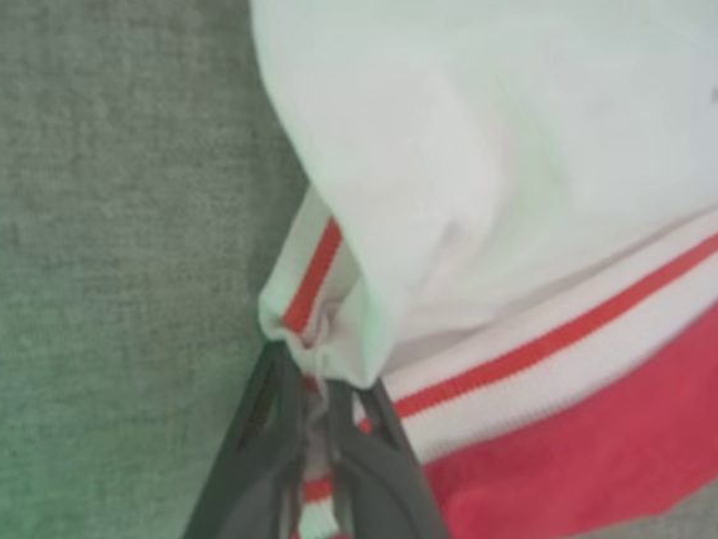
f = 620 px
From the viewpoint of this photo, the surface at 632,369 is 12 centimeters away.
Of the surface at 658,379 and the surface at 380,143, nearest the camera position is the surface at 380,143.
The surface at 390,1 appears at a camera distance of 9 centimeters.
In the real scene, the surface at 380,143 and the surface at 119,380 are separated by 5 centimeters, point to point.
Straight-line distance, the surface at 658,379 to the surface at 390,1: 9 centimeters.
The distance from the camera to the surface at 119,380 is 8 centimeters.
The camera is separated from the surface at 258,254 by 9 centimeters.
